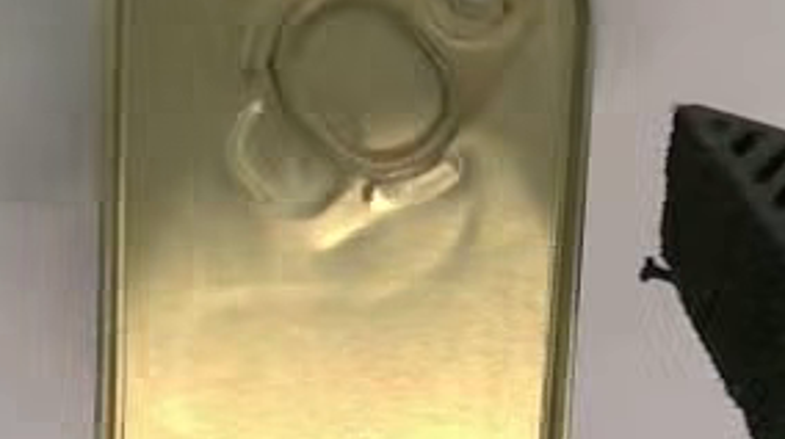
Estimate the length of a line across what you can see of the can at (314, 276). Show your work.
Physical span ≈ 7.0 cm
Edge pixels: (104, 271), (577, 283)
Apparent span = √((577 - 104)² + (283 - 271)²) = 473 px
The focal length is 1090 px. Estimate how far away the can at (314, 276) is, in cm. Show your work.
Depth = focal length · physical span / apparent span = 1090 · 7.0 / 473 = 16.1 cm
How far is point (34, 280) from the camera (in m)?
0.164
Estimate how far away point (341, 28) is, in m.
0.142
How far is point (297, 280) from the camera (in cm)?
15.4
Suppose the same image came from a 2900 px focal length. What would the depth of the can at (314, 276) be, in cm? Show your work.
Depth = focal length · physical span / apparent span = 2900 · 7.0 / 473 = 42.9 cm
